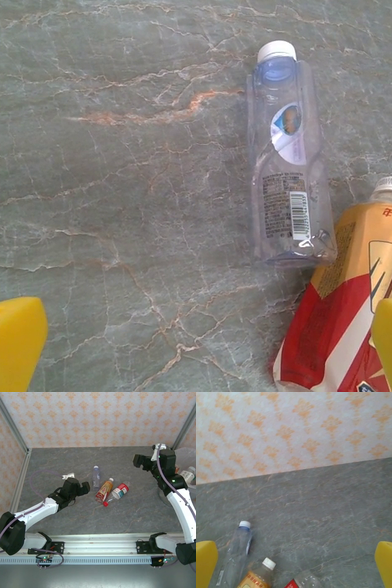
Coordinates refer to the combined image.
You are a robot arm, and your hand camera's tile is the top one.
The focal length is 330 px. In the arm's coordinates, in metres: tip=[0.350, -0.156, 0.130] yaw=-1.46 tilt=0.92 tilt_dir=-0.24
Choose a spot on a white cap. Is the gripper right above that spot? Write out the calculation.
White cap: at (276, 49)
Spot straight below the gripper: (129, 320)
Error right in the picture: about 0.092 m
Error up in the picture: about 0.204 m
Picture right, in the arm's axes = (cos(yaw), sin(yaw)) = (cos(-1.46), sin(-1.46)) = (0.111, -0.994)
Picture up, in the arm's axes = (-sin(yaw), cos(yaw)) = (0.994, 0.111)
Move = error right * picture right + error up * picture up = 0.092 * (0.111, -0.994) + 0.204 * (0.994, 0.111) = (0.213, -0.069) m
Target = tip + move = (0.350, -0.156) + (0.213, -0.069) = (0.563, -0.225) m
Length of the move = sqrt(0.213^2 + (-0.069)^2) = 0.224 m
Lined up (within 0.02 m)? 0.224 >= 0.02, so no
